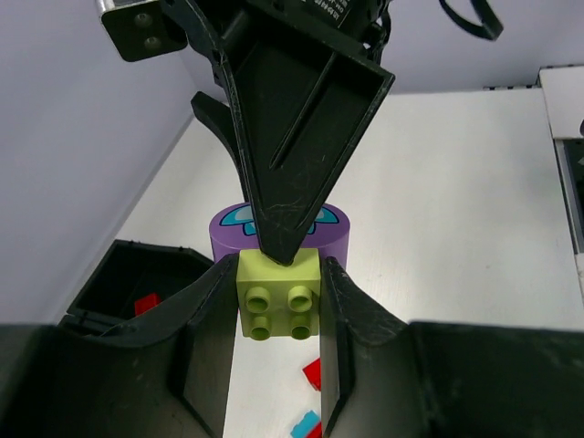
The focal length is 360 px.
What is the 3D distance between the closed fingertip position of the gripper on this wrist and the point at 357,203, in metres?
0.423

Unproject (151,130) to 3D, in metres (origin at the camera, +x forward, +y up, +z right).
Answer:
(0.755, 0.199, -0.292)

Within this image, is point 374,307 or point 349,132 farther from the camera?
point 349,132

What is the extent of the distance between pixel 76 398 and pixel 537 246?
0.516 m

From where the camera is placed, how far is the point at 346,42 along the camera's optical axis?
131 millimetres

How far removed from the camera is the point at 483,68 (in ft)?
2.184

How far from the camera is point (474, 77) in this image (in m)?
0.681

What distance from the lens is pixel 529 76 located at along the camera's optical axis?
0.655 meters

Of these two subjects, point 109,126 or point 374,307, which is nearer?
point 374,307

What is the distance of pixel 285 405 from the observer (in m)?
0.401

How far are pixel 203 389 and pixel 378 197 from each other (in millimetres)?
496

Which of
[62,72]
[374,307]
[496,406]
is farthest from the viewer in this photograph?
[62,72]

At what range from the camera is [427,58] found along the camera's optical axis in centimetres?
67.8

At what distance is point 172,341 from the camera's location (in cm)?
6.7

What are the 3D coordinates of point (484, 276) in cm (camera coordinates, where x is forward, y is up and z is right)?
(43.2, -6.3, 23.9)

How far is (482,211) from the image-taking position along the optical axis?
1.601ft

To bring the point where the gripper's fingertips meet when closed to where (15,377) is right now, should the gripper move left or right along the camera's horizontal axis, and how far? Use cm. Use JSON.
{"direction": "left", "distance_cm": 2.1}

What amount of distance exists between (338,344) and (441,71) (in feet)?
2.470

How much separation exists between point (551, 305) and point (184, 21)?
17.77 inches

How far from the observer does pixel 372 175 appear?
0.581 metres

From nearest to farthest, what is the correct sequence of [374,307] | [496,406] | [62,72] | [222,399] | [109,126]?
[496,406] → [374,307] → [222,399] → [62,72] → [109,126]

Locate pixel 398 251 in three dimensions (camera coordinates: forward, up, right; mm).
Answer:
(484, -36, 149)

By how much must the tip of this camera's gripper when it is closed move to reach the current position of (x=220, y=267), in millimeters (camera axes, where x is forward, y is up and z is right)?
(-21, 1, -19)

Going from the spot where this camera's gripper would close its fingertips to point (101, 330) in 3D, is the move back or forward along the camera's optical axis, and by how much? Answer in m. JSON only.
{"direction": "forward", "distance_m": 0.280}

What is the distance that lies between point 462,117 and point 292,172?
1.927ft

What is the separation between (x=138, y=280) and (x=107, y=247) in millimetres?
140
